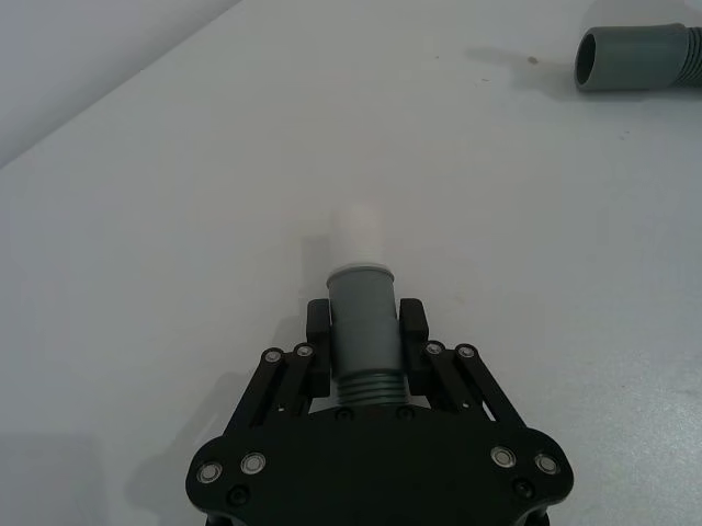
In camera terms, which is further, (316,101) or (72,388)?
(316,101)

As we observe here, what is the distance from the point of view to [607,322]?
0.19 m

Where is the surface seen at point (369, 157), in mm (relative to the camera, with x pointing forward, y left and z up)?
(222, -8, 51)

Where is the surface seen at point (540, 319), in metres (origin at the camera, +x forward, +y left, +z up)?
(0.186, -0.081, -0.027)

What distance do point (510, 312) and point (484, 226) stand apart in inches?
1.72

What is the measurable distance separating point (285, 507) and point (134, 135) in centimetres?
21.2

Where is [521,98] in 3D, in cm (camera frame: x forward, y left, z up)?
(24.9, -9.8, 9.2)

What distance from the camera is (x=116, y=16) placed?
282 mm

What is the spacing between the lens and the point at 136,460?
163mm

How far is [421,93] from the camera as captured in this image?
9.58 inches

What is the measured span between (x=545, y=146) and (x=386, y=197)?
0.319ft

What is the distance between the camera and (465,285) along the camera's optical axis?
0.628 feet

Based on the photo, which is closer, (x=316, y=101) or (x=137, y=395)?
(x=137, y=395)

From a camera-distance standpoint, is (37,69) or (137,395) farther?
(37,69)

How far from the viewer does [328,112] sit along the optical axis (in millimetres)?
236

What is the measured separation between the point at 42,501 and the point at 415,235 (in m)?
0.18

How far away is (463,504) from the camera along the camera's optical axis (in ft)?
0.31

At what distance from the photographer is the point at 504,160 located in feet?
0.74

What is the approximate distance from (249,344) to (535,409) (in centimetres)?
11.9

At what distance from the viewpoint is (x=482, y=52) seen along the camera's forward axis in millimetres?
265

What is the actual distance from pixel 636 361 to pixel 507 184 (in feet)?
0.32
